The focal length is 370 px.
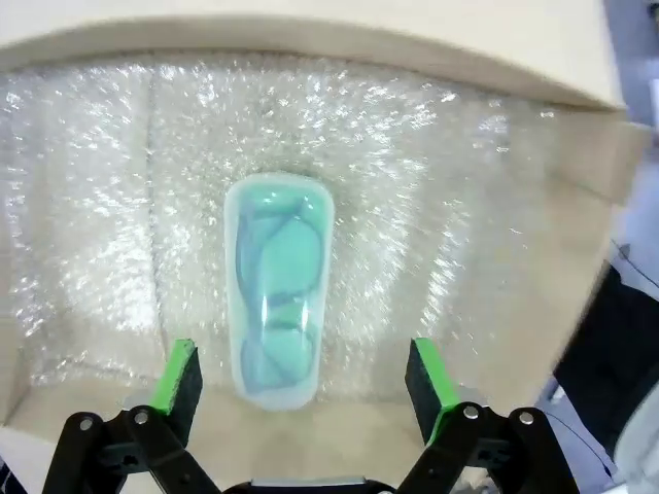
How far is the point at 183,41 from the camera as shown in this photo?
0.150 metres

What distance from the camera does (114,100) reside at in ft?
0.600

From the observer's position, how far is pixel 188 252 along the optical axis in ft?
0.748

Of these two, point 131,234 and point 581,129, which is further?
point 131,234

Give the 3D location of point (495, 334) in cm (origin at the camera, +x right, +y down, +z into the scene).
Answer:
(10.3, 5.0, 21.1)

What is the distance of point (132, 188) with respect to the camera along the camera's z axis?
208mm

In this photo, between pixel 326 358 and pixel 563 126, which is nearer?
pixel 563 126

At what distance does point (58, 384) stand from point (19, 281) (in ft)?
0.299

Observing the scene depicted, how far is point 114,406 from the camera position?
236mm

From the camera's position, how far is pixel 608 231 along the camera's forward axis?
0.136m

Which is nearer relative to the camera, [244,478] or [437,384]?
[437,384]

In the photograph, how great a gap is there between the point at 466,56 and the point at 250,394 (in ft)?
0.790

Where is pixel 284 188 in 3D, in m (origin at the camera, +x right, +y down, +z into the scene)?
(-0.024, -0.035, 0.196)

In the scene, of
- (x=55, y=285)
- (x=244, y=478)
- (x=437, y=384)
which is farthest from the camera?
(x=55, y=285)

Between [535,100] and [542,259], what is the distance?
0.088 metres

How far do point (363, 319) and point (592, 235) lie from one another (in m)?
0.159

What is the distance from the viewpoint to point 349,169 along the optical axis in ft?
0.694

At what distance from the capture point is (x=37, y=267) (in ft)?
0.731

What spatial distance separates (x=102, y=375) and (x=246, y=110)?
24.0cm

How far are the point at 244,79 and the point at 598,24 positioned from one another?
180mm

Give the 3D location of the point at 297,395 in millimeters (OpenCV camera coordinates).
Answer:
(-23, 99, 246)

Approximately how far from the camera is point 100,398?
238mm

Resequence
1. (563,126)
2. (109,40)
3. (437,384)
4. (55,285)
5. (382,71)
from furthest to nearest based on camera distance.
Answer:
(55,285) → (382,71) → (563,126) → (109,40) → (437,384)
